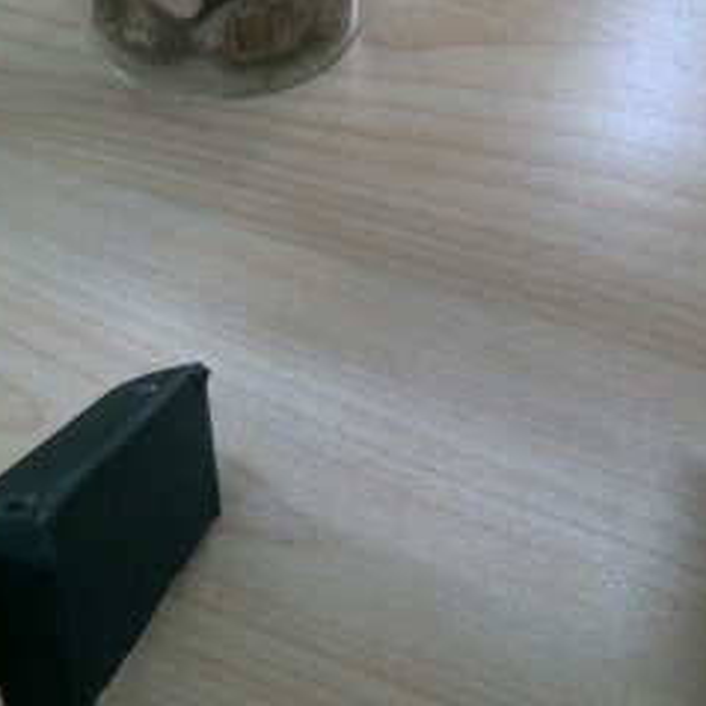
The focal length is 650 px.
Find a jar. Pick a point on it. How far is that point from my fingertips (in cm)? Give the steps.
Where the fingertips would meet: at (497, 387), depth ≈ 11.2 cm
Jar: at (191, 45), depth ≈ 13.1 cm
Ahead = object depth - fingertip depth = 13.1 - 11.2 = 1.9 cm
Right of the fingertips ≈ -6.1 cm
Down from the fingertips ≈ -6.9 cm
Distance = √(ahead² + right² + down²) = √(1.9² + (-6.1)² + (-6.9)²) = 9.4 cm
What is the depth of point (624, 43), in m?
0.162
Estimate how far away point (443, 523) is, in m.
0.099
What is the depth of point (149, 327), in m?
0.112
